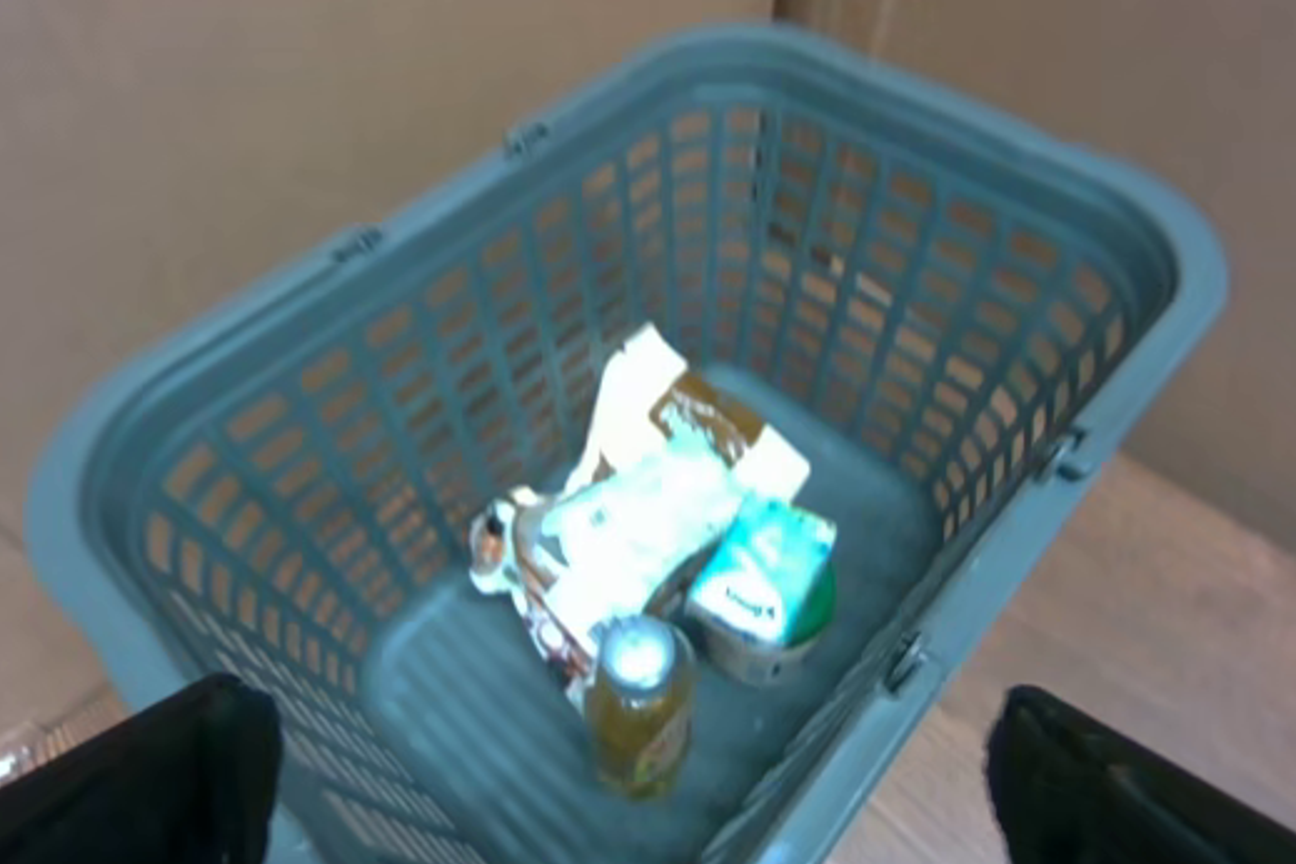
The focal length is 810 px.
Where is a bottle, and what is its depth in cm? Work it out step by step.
Pixel: (640, 695)
Edge pixels: (585, 703), (689, 711)
Apparent size = √((689 - 585)² + (711 - 703)²) = 104 px
Physical size ≈ 4.6 cm
Depth = focal length × physical size / apparent size = 810 × 4.6 / 104 = 35.8 cm
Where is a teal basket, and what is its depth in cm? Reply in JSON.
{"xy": [917, 273], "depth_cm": 45.6}
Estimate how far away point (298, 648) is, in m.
0.415
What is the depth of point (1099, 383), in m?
0.310
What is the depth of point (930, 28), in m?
0.561
